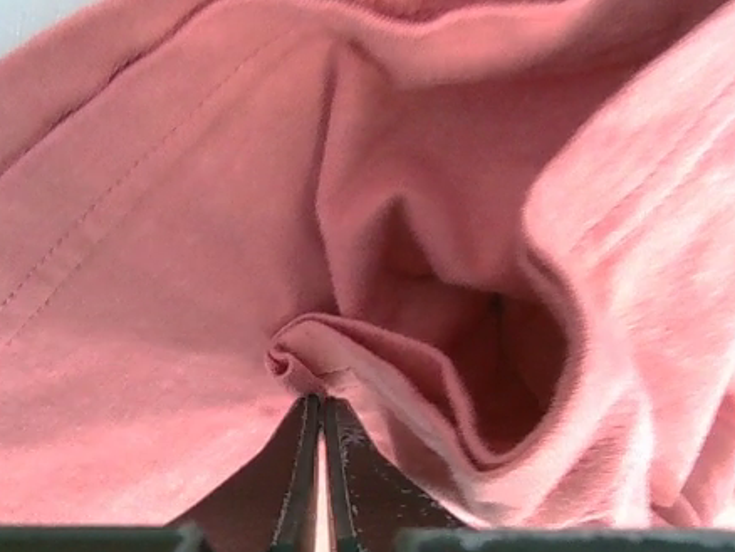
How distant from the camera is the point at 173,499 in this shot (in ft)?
0.51

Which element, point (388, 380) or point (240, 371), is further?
point (240, 371)

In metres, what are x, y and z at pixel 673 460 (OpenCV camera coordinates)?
(0.063, 0.038, 0.136)

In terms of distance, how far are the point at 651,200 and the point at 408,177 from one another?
4.6 centimetres

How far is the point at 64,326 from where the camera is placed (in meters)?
0.13

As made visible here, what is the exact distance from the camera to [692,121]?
110 mm

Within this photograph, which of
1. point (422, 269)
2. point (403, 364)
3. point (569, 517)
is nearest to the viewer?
point (569, 517)

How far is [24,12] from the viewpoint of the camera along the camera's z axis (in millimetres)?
104

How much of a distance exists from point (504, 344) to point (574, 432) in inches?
2.23

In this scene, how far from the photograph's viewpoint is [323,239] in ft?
0.47

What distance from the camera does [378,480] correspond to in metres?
0.09

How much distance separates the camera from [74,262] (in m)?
0.12

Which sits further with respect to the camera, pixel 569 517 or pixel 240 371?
pixel 240 371

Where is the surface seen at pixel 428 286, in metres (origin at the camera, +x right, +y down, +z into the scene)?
(0.014, 0.002, 0.150)

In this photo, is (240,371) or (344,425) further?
(240,371)

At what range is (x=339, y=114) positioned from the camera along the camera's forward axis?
132 millimetres

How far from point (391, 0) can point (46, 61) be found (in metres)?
0.06

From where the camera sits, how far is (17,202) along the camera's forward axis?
0.373ft

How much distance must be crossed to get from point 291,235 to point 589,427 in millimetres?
72

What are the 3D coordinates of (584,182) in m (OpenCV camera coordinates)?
(0.034, -0.015, 0.107)

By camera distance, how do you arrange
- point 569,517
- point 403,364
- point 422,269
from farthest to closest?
1. point 422,269
2. point 403,364
3. point 569,517

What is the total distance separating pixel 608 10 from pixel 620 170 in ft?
0.11

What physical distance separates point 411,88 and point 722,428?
0.530 ft
